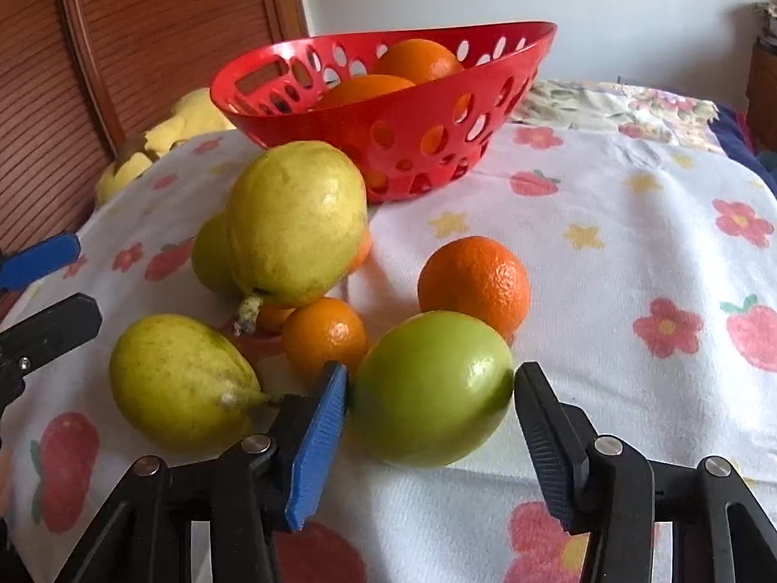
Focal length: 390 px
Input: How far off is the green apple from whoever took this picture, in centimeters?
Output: 10.2
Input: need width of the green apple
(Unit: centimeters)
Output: 4.8
